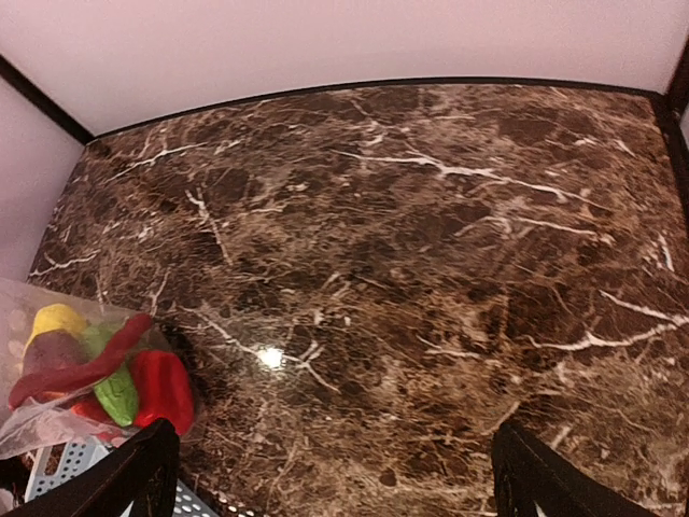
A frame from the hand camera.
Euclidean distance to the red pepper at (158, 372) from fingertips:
0.303 meters
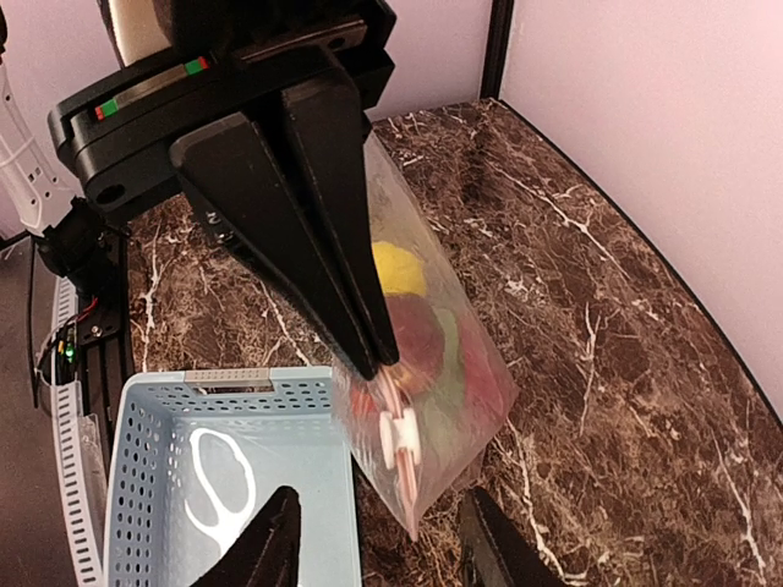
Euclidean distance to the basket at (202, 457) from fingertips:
0.348 meters
